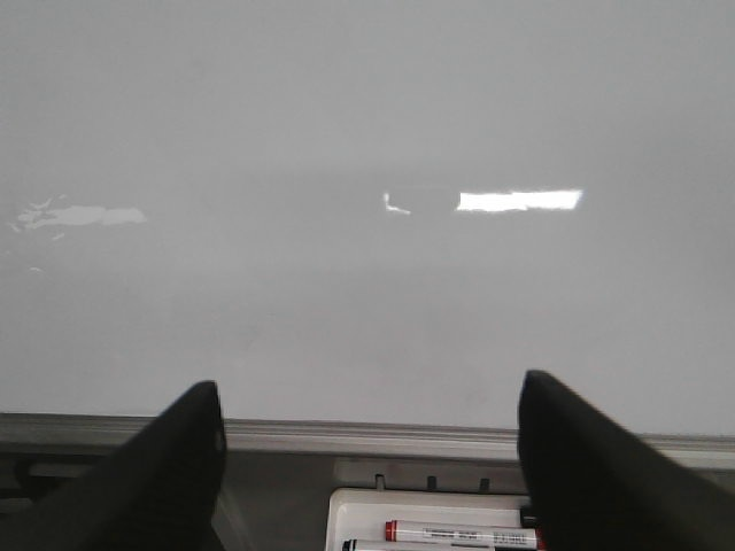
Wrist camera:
The axial distance from the jaws to the white marker at x=399, y=530 is 23.2 centimeters.
Taken left-right from the claw, the white marker at x=399, y=530 is located 2.3 centimeters to the right.
Aiming the end effector at the white marker at x=399, y=530 requires, in the camera image, a move down.
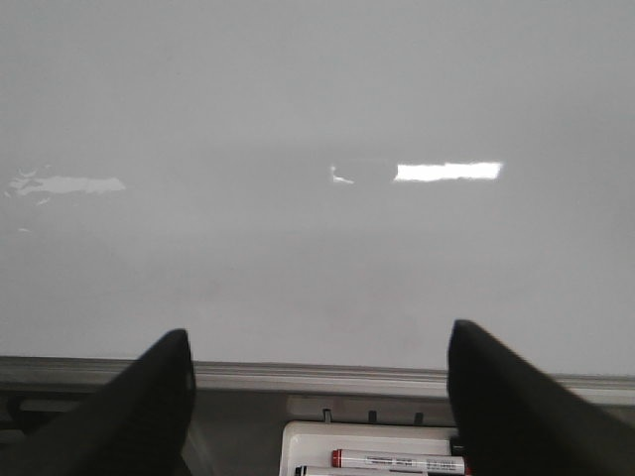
The axial distance from the jaws to the whiteboard at x=301, y=182 is 19.4 centimeters.
Taken left-right from the claw, the whiteboard at x=301, y=182 is located 1.1 centimeters to the left.
Aiming the end effector at the white marker at x=344, y=458 requires, in the camera image, a move down.
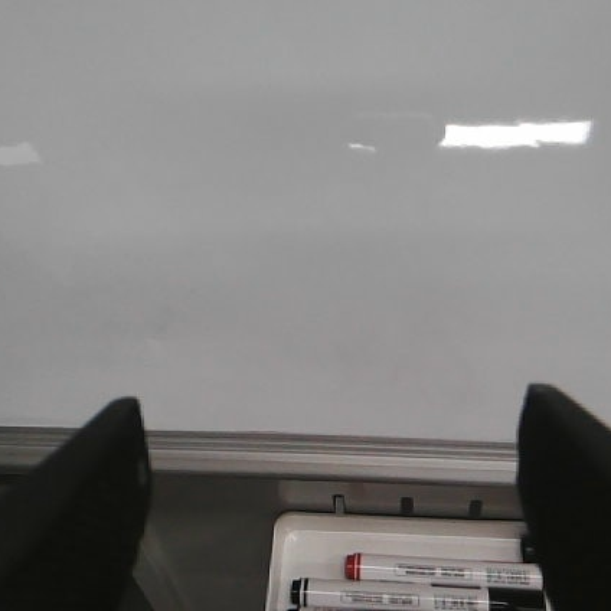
The axial distance from the jaws to the white marker at x=362, y=567 is 22.5 centimeters.
Taken left-right from the claw, the white marker at x=362, y=567 is located 1.9 centimeters to the right.
Aiming the end effector at the white marker at x=362, y=567 requires, in the camera image, a move down.
